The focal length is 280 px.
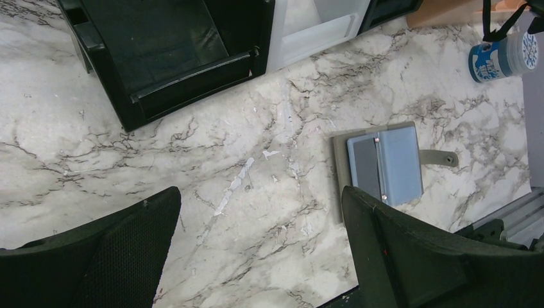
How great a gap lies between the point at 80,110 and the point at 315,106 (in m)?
0.212

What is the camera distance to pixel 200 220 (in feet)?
0.788

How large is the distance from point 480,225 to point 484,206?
0.116ft

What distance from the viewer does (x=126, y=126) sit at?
0.590 feet

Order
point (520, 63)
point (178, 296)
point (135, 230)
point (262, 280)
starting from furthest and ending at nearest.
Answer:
point (520, 63), point (262, 280), point (178, 296), point (135, 230)

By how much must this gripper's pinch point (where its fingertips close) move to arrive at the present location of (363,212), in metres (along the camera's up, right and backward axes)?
(-0.005, 0.044, 0.033)

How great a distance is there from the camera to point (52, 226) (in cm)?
18.9

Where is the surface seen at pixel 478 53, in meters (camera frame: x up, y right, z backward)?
(0.171, 0.335, -0.451)

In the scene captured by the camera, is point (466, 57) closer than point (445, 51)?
No

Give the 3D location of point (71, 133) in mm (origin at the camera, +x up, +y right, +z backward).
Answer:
(17, -144, -195)

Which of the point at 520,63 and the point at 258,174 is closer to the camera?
the point at 258,174

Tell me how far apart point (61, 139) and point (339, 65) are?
0.274m

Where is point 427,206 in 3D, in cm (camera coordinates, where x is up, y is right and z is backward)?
(-7.2, 22.4, -40.6)

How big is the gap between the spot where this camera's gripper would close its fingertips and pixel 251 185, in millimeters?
117

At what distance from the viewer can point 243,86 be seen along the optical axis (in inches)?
10.26

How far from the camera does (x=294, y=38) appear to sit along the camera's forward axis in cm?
23.5

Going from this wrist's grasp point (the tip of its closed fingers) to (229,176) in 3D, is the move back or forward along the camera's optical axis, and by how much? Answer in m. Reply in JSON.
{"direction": "forward", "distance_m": 0.104}

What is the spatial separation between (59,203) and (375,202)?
0.206 m

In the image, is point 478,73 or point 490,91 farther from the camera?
point 490,91

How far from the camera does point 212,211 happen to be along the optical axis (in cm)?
24.5

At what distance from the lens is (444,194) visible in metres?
0.427

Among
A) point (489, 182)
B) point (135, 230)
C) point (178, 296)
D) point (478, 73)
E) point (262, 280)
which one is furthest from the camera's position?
point (489, 182)

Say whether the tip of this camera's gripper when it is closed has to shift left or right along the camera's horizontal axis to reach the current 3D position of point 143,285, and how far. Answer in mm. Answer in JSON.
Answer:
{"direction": "left", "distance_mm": 43}

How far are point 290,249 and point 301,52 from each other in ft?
0.634

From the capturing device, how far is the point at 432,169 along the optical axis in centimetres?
41.1

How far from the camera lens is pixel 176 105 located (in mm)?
201

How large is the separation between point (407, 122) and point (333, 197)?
0.522 feet
